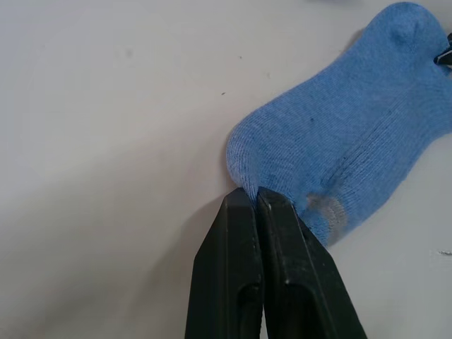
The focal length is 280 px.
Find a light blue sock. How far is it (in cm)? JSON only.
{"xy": [335, 144], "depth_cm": 12.3}
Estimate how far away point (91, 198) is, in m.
0.090
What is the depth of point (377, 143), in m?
0.128
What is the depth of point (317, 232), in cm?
10.2
